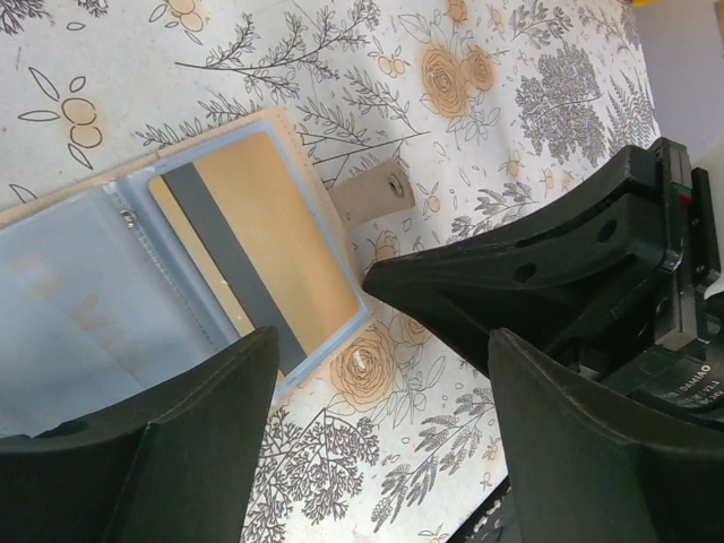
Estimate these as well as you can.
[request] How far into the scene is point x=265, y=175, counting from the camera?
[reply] 19.7 cm.
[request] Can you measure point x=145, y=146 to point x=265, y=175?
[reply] 4.4 cm.
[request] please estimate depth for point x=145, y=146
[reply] 17.5 cm.
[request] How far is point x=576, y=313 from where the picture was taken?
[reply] 16.2 cm.
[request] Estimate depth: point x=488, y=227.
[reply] 30.0 cm.
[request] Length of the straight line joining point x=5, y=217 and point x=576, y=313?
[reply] 18.1 cm.
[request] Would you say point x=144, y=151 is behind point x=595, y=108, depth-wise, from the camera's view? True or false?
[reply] False.
